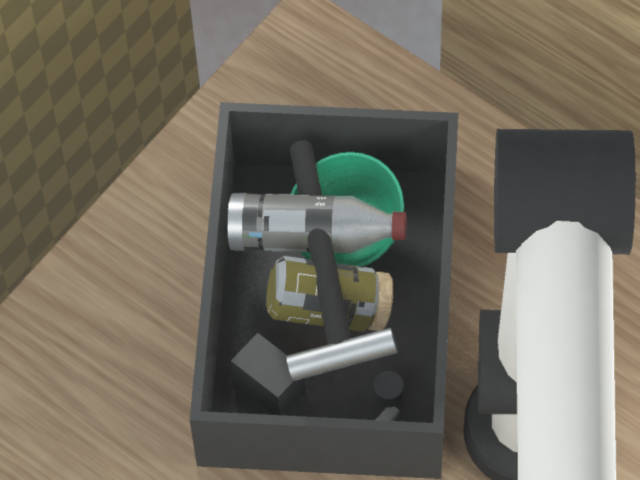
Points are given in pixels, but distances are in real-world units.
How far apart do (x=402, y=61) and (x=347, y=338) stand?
46.7 cm

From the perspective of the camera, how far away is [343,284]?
2791 mm

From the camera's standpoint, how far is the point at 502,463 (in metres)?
2.80

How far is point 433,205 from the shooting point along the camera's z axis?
117.34 inches

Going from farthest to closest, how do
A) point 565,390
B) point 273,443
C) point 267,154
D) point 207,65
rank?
point 207,65 → point 267,154 → point 273,443 → point 565,390

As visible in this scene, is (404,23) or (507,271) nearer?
(507,271)

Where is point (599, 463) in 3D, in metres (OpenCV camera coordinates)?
(0.229, 0.183, 2.186)

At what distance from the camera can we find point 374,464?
280.6 cm

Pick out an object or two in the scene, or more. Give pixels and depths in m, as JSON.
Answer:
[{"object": "hammer", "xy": [330, 293], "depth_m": 2.763}, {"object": "block", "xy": [266, 376], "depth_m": 2.823}]

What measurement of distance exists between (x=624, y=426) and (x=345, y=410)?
11.75 inches

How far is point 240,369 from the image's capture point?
111.46 inches

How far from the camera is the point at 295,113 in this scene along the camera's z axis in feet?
9.53

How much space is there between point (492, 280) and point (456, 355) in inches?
3.94

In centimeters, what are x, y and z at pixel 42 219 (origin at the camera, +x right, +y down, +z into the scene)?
(-35.4, -2.6, 340.3)

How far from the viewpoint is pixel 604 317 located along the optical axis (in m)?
2.21

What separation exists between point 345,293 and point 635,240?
368 mm

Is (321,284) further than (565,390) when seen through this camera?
Yes

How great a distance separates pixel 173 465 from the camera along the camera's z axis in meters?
2.84
